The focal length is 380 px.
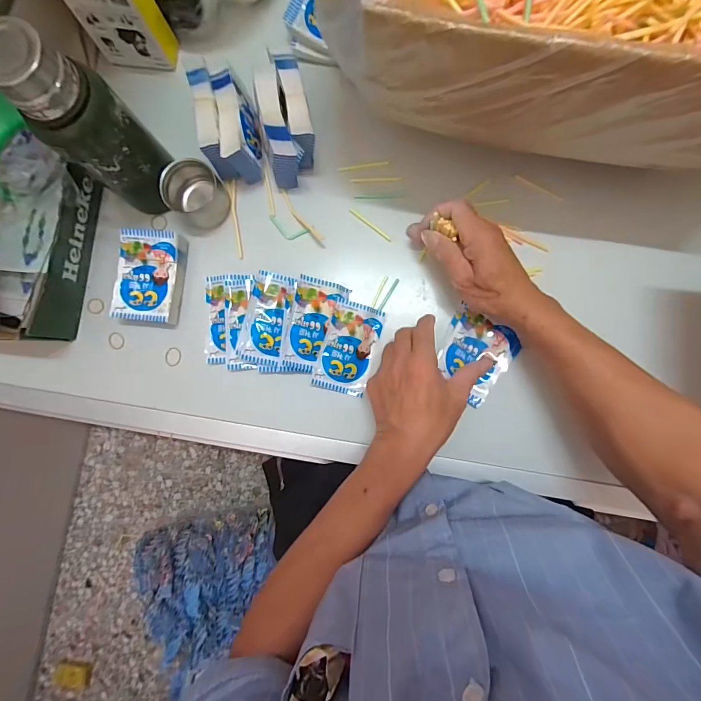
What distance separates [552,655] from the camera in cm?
18.7

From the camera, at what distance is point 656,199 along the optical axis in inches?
18.05

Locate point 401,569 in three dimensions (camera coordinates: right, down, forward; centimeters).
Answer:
(3.7, 16.0, 28.0)

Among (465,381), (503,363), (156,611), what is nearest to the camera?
(465,381)

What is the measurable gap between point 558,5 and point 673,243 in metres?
0.31

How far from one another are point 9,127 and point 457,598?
582 millimetres

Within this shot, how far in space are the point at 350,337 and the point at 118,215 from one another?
1.102 feet

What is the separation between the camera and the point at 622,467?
33.2 cm

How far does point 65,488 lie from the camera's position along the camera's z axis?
108.7cm

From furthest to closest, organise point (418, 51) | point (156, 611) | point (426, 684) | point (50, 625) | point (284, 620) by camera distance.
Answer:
point (50, 625), point (156, 611), point (284, 620), point (418, 51), point (426, 684)

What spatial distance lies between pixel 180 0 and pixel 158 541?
3.399ft

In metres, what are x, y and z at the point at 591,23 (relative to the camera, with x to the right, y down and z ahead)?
(0.183, -0.248, 0.291)

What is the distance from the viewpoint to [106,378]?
0.47 metres

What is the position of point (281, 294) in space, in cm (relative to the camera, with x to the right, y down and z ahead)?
(-7.8, -6.3, 43.5)

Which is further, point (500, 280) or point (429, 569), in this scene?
point (500, 280)

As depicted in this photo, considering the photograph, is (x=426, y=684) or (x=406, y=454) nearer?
(x=426, y=684)

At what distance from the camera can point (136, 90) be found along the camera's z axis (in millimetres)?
533

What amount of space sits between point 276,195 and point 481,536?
42.0 centimetres

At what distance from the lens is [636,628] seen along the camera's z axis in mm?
211

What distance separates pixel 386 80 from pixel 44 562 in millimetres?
1416

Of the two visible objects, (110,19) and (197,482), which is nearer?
(110,19)

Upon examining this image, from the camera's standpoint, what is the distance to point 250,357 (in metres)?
0.44

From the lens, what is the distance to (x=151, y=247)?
0.44 meters
